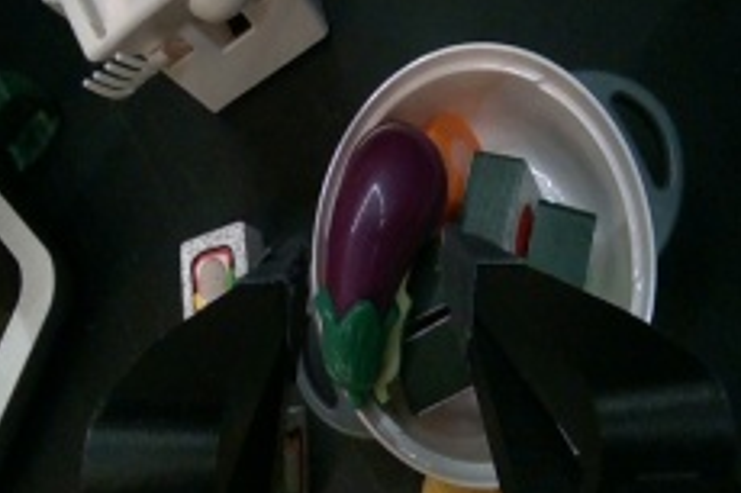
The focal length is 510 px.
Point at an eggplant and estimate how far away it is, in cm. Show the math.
Position in the image: (388, 204)
Edge pixels: (326, 246), (408, 273)
Span in pixels = √((408 - 326)² + (273 - 246)²) = 86 px
True span ≈ 2.9 cm
Depth = focal length × true span / span in pixels = 510 × 2.9 / 86 = 17.2 cm
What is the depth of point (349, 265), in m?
0.170
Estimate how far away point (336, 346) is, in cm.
16.6
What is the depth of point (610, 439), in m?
0.071
